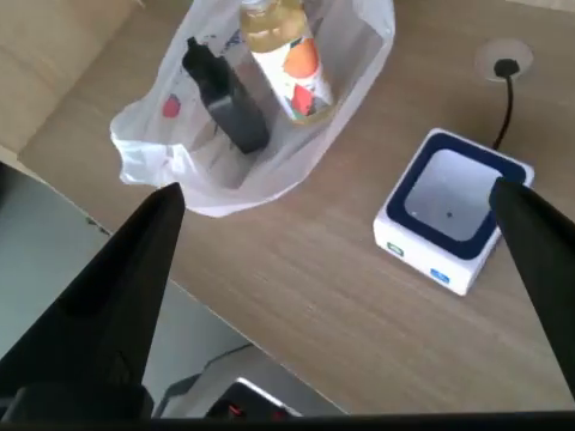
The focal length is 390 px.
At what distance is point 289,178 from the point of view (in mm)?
395

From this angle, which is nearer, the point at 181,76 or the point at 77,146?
the point at 181,76

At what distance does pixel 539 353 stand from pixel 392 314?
120mm

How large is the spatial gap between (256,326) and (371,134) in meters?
0.239

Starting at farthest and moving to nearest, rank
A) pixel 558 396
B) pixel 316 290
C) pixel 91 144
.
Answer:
1. pixel 91 144
2. pixel 316 290
3. pixel 558 396

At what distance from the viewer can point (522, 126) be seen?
1.256ft

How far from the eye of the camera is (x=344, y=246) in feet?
1.284

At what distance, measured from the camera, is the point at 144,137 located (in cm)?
38.1

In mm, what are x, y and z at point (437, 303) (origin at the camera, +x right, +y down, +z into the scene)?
(135, 79, 345)

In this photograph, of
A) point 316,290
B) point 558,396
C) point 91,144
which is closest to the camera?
point 558,396

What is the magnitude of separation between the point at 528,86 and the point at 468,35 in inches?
3.87

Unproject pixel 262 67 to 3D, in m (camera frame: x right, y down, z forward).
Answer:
(-0.024, -0.146, 0.386)

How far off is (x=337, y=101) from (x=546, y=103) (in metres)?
0.217

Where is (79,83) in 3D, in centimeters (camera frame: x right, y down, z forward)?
(-32.8, -20.9, 62.6)

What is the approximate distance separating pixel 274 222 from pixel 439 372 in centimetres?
21.5

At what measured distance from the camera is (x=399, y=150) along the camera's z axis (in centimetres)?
41.4

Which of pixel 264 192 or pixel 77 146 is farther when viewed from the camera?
pixel 77 146

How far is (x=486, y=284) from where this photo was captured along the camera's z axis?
0.338m

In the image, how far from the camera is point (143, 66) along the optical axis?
595 mm

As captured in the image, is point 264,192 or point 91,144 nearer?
point 264,192

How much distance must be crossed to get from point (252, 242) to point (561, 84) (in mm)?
361

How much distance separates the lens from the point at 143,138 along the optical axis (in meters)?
0.379

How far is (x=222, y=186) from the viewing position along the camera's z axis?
0.433 meters
